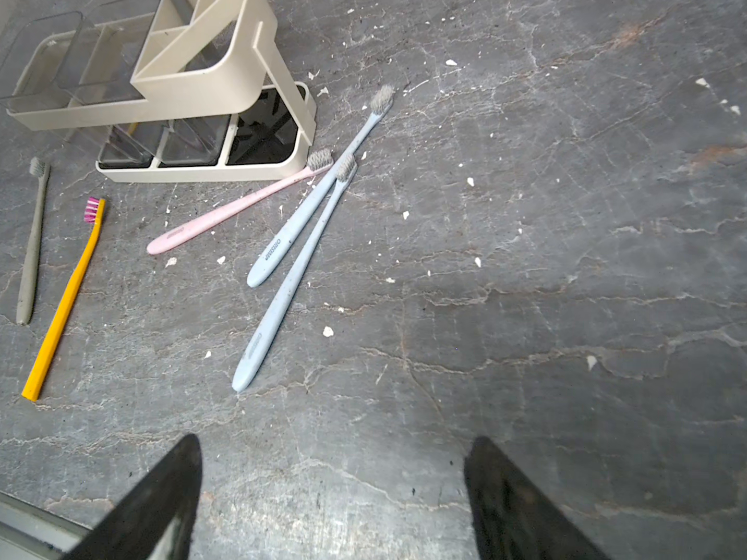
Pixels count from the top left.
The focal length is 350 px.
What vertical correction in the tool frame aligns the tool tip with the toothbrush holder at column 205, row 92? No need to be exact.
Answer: up 73 mm
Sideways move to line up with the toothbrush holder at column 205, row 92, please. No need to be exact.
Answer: left 83 mm
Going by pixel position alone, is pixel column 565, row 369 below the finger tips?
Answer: no
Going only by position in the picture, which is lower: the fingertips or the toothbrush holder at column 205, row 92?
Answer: the fingertips
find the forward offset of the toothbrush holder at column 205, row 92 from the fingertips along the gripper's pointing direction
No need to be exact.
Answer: 167 mm
